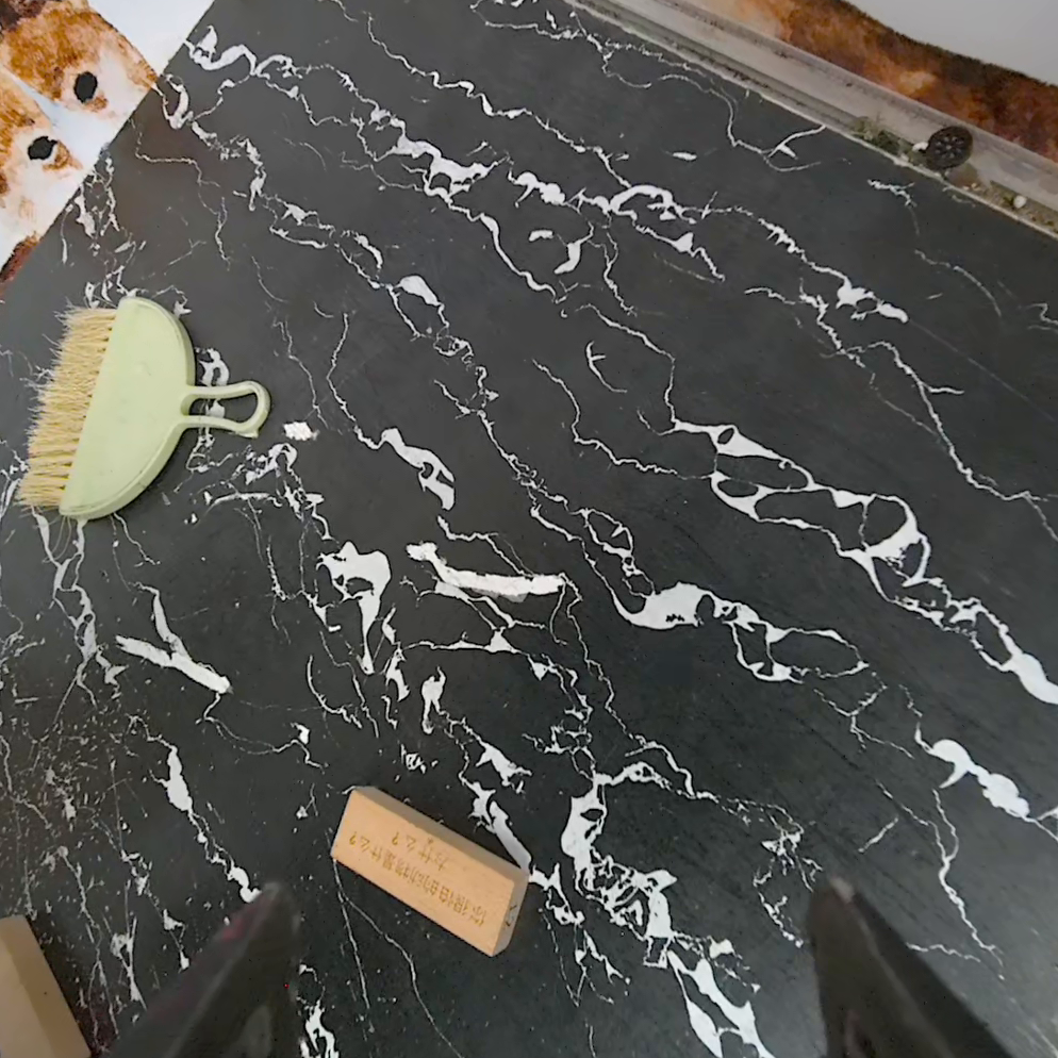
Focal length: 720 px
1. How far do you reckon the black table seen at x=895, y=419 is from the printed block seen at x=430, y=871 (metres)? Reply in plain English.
The distance of the black table seen at x=895, y=419 from the printed block seen at x=430, y=871 is about 0.225 metres.
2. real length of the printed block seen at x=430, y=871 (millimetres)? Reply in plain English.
The physical length of the printed block seen at x=430, y=871 comes to roughly 78 millimetres.
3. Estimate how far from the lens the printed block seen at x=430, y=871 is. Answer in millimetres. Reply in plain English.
The printed block seen at x=430, y=871 appears at a camera distance of 261 millimetres.
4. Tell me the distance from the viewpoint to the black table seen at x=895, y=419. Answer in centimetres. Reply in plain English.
The distance from the camera to the black table seen at x=895, y=419 is 25.1 centimetres.
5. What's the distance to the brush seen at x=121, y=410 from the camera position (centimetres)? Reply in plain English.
Along the camera's viewing axis, the brush seen at x=121, y=410 is 38.8 centimetres out.
